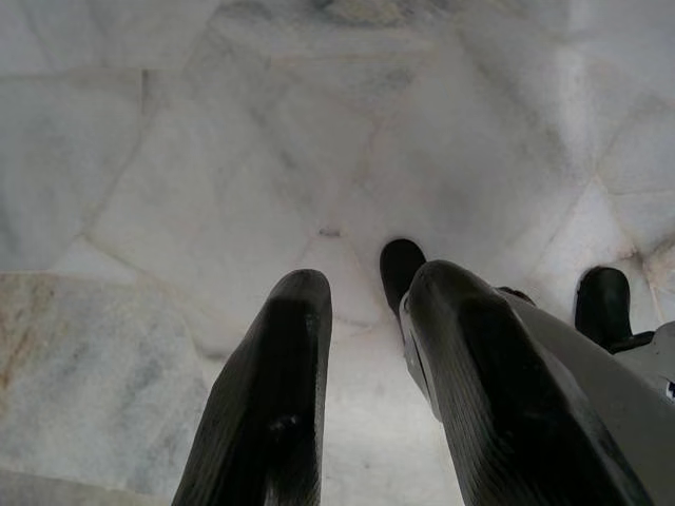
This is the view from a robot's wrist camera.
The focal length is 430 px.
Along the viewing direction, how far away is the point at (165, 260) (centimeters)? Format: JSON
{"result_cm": 67.8}
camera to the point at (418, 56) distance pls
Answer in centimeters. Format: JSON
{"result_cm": 65.7}
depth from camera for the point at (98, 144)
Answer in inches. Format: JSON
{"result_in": 27.0}
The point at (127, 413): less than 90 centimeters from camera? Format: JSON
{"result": true}
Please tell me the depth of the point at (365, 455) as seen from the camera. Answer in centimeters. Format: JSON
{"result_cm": 65.9}
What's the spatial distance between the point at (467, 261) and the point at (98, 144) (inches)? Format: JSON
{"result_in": 24.2}
